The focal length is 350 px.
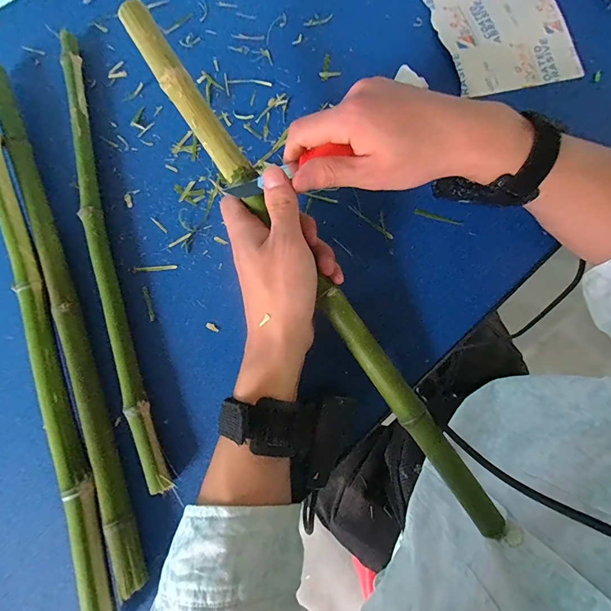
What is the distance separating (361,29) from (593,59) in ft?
0.848

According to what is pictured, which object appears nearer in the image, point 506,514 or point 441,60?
point 506,514

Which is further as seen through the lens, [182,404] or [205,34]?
[205,34]

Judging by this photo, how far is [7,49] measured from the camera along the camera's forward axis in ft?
1.268

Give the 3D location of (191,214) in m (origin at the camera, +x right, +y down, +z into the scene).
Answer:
(-0.112, -0.090, 0.338)

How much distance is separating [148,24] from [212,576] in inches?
15.14

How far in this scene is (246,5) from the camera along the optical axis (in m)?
0.396

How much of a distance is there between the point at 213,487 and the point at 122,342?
150mm

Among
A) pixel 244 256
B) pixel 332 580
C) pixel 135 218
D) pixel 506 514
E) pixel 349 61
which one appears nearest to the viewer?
pixel 244 256

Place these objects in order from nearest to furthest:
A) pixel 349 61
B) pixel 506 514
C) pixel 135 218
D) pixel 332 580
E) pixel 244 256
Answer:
1. pixel 244 256
2. pixel 506 514
3. pixel 135 218
4. pixel 349 61
5. pixel 332 580

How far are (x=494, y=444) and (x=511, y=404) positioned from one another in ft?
0.206

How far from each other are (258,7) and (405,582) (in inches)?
25.70

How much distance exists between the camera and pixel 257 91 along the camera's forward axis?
37.0 centimetres

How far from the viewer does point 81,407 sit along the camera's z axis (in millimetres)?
283

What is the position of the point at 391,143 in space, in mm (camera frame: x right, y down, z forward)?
(60, -114, 239)

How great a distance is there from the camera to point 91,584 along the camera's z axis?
0.254 m

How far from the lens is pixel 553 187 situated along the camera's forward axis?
257mm

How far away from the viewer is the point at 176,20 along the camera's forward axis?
39.6 cm

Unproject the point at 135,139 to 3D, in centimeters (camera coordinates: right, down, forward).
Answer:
(-17.7, -17.4, 36.0)

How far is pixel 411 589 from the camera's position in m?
0.355

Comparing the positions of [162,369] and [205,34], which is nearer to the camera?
[162,369]

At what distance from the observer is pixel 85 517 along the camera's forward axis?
266 millimetres

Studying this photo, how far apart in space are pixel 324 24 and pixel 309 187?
26.4cm
